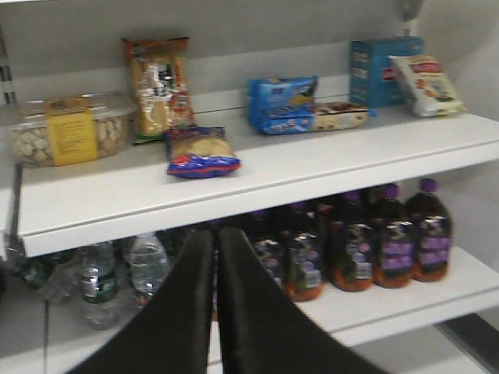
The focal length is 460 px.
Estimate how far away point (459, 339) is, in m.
1.06
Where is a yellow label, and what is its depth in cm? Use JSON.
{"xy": [70, 122], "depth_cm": 77.1}
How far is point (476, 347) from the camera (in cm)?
104.3
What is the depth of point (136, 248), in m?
0.74
